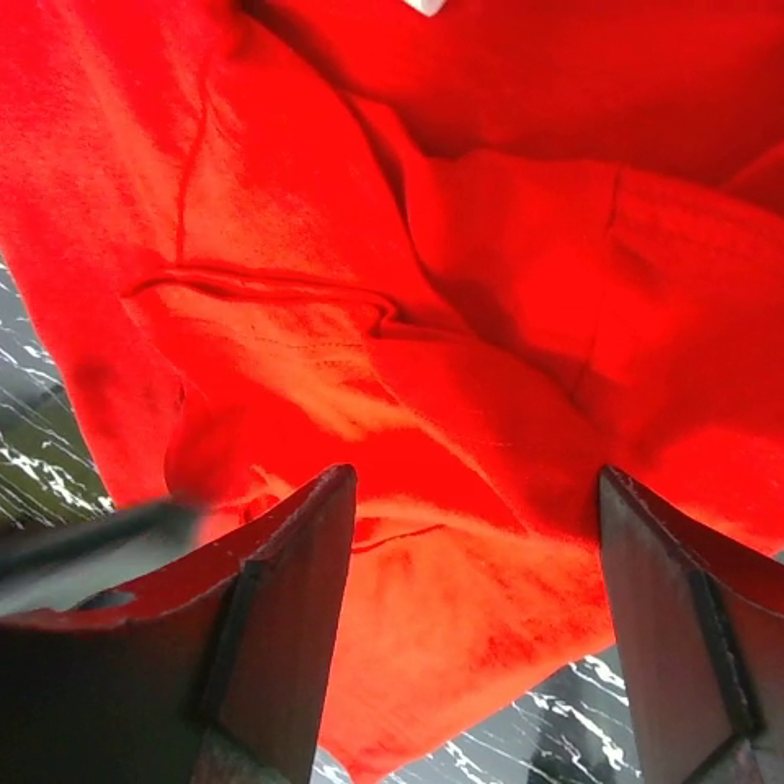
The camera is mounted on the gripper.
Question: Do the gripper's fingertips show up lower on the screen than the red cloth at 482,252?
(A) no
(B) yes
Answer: (B)

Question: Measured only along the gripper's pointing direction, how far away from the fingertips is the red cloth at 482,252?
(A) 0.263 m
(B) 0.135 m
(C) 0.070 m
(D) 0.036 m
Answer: (D)

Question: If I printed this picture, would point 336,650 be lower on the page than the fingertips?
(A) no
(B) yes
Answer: (B)

